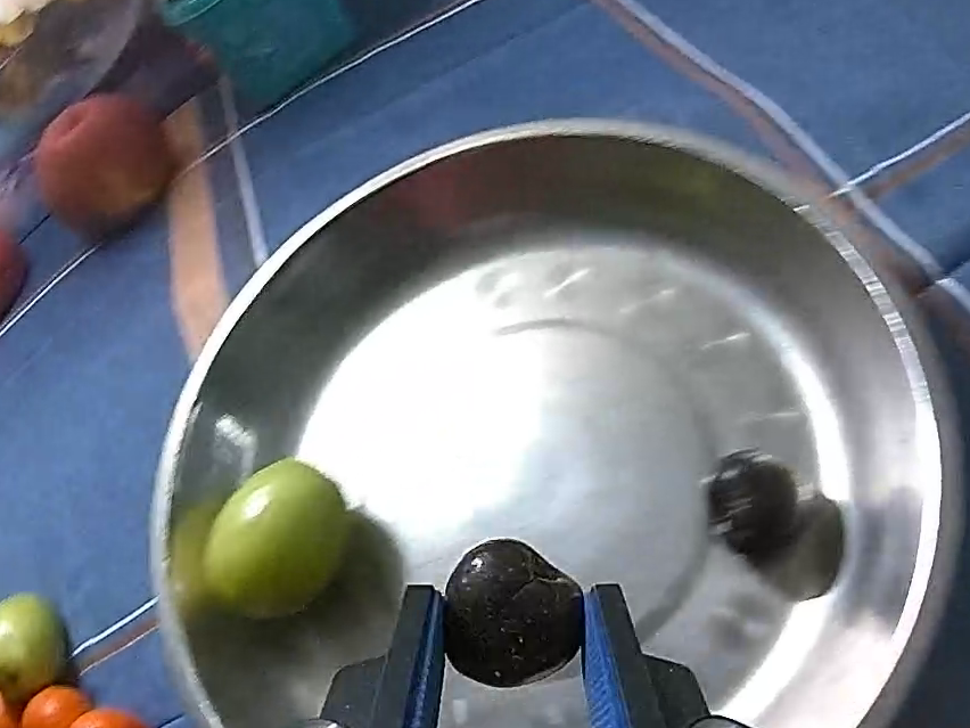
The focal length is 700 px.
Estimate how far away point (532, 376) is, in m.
0.22
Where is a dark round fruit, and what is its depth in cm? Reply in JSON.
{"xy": [510, 607], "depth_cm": 11.7}
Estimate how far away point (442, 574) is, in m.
0.21
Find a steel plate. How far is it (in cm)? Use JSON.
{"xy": [529, 335], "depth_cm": 22.8}
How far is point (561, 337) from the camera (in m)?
0.22
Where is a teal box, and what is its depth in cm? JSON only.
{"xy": [264, 6], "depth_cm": 28.8}
